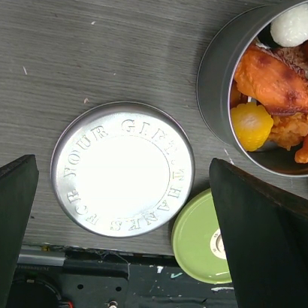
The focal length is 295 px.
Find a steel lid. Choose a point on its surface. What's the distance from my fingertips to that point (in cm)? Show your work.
Where the fingertips would meet: at (122, 162), depth ≈ 14.9 cm
Steel lid: at (122, 169), depth ≈ 26.4 cm
Ahead = object depth - fingertip depth = 26.4 - 14.9 = 11.5 cm
Right of the fingertips ≈ -0.2 cm
Down from the fingertips ≈ 1.9 cm
Distance = √(ahead² + right² + down²) = √(11.5² + (-0.2)² + 1.9²) = 11.7 cm
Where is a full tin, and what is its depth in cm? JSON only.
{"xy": [217, 90], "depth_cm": 22.2}
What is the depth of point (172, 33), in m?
0.250
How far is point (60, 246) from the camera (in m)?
0.298
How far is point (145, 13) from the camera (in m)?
0.244
